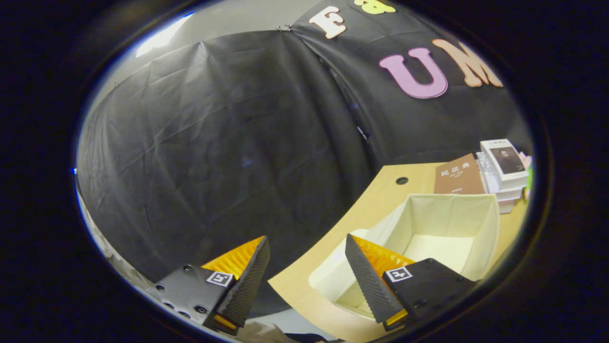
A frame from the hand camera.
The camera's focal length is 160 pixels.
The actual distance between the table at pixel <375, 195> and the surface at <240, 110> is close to 69 cm.
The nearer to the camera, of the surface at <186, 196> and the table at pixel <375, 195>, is the surface at <186, 196>.
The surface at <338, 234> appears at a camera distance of 52 cm.
